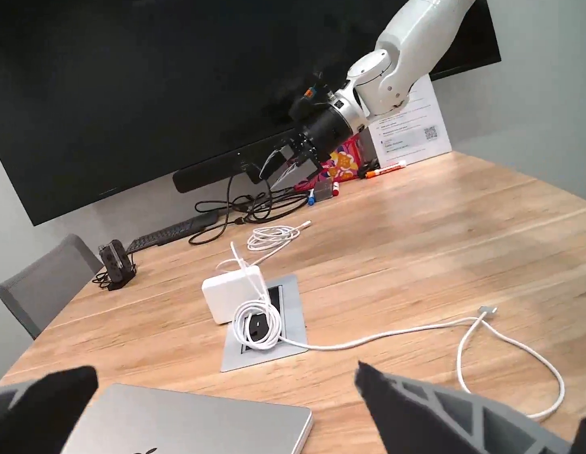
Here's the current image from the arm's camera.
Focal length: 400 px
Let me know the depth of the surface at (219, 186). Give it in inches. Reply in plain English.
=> In this image, the depth of the surface at (219, 186) is roughly 55.0 inches.
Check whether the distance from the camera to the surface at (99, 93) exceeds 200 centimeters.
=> no
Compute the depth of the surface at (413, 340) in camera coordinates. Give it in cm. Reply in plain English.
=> From the lens, the surface at (413, 340) is about 45.7 centimeters away.
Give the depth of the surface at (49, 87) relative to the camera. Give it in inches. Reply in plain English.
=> The distance from the camera to the surface at (49, 87) is 45.6 inches.
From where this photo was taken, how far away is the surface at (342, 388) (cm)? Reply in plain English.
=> From the viewpoint of this photo, the surface at (342, 388) is 41.1 centimeters away.
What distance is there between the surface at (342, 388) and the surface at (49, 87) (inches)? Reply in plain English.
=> From the surface at (342, 388) to the surface at (49, 87) it is 50.7 inches.
